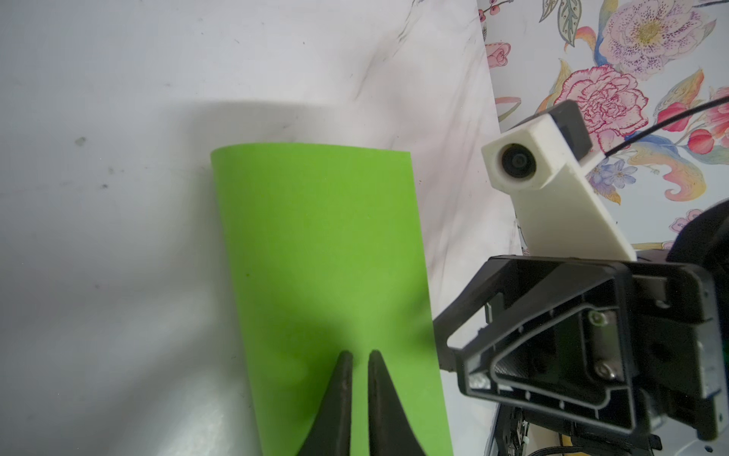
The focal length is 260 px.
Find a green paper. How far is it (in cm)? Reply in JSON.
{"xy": [320, 206], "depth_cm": 9.7}
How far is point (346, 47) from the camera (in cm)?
18.1
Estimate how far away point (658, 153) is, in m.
0.455
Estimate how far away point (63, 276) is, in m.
0.074
